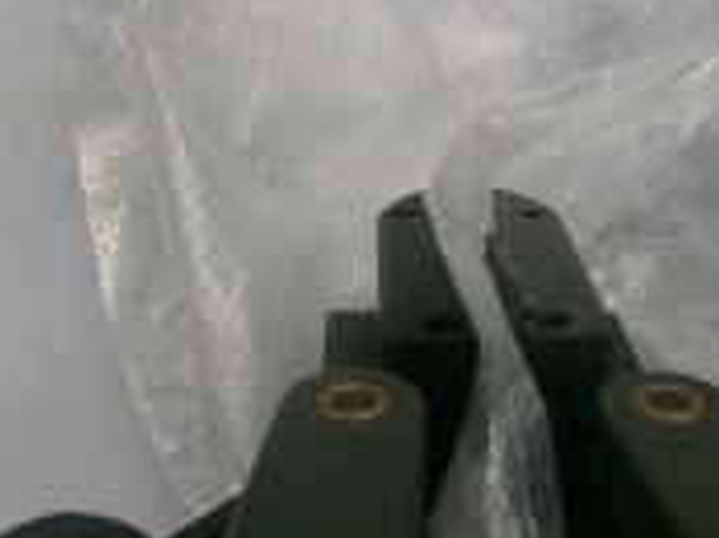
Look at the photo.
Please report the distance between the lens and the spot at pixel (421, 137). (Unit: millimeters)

135 mm

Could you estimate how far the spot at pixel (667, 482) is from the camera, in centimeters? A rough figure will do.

6 cm

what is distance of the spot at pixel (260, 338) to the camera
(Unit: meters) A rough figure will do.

0.10 m

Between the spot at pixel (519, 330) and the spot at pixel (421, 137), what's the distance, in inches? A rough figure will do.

2 in

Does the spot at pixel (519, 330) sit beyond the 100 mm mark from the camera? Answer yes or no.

No

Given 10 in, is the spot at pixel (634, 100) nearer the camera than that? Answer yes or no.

Yes

